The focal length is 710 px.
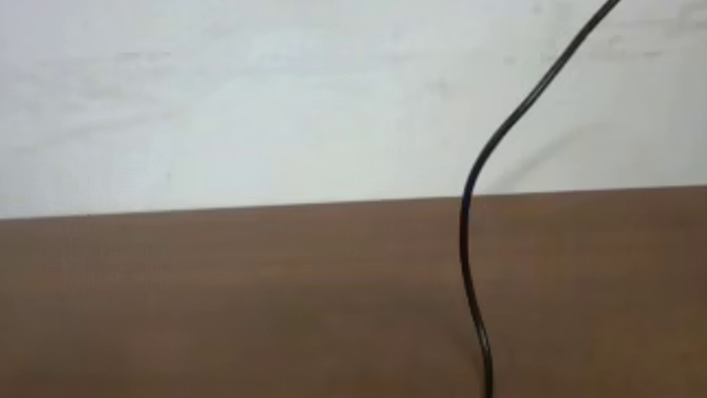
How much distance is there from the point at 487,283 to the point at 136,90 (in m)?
0.364

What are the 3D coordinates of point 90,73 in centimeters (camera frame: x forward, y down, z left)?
(66.4, -10.7, 22.5)

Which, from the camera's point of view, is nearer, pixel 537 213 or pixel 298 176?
pixel 537 213

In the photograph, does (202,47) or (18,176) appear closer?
(202,47)

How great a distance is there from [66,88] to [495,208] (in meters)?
0.394

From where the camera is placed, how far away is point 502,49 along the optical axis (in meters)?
0.569

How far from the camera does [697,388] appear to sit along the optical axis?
344 millimetres

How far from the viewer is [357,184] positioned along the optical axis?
648 mm

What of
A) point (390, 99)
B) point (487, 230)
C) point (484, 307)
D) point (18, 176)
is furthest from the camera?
point (18, 176)

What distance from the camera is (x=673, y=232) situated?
0.504 meters

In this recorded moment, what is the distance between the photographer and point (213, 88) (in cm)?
64.2

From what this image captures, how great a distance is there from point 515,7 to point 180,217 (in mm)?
354

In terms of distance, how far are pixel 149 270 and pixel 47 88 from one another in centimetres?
21.0

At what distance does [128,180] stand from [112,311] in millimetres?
198

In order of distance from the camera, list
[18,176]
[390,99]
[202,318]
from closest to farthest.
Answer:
1. [202,318]
2. [390,99]
3. [18,176]

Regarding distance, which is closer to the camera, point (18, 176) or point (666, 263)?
point (666, 263)

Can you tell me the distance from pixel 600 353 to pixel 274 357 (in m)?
0.196

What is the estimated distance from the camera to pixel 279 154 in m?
0.653

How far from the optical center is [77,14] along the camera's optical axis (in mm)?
645

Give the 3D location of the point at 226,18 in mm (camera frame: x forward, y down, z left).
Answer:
(615, -146, 101)

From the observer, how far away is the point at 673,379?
354 mm

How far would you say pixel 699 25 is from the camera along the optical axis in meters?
0.525

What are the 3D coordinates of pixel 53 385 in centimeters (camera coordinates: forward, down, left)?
(45.3, 11.6, 18.3)
